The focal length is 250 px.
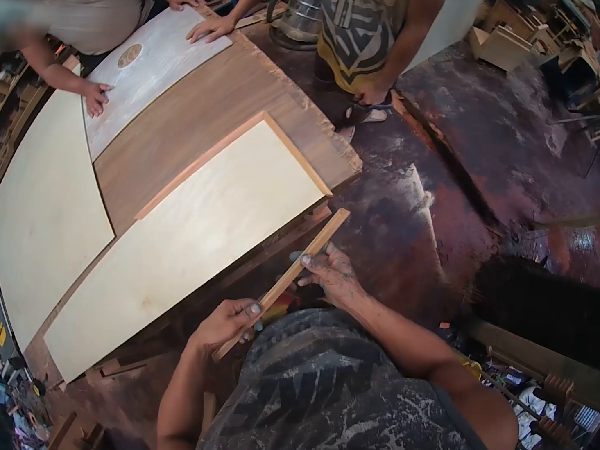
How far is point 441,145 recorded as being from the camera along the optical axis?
1.41 metres

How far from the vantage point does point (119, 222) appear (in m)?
0.52

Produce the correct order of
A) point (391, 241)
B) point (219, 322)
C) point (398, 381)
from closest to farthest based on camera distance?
point (398, 381) < point (219, 322) < point (391, 241)

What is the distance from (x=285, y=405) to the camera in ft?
0.84

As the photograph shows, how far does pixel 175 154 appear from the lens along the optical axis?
1.743 ft

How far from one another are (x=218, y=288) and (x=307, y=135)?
897mm

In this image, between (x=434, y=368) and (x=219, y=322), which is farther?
(x=219, y=322)

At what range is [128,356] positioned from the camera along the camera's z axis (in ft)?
3.39

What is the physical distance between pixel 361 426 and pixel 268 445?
9.6cm

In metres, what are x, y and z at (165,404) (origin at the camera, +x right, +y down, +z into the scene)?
(-0.227, 0.312, 0.306)

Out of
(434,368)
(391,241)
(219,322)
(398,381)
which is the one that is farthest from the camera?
(391,241)

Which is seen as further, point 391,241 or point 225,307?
point 391,241

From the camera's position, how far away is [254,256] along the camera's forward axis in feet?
3.87

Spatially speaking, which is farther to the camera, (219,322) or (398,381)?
(219,322)

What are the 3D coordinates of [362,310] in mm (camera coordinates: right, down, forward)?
(109, 147, 411)

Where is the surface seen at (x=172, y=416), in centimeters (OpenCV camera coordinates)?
(-20.9, 32.6, 29.2)

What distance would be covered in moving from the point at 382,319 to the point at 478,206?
136.3cm

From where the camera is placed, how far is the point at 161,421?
290mm

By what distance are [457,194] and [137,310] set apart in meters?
1.67

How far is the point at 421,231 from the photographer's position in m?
1.33

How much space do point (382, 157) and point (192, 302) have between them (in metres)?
1.31

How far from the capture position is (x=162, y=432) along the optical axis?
0.28 m

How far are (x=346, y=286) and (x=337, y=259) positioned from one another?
54 mm
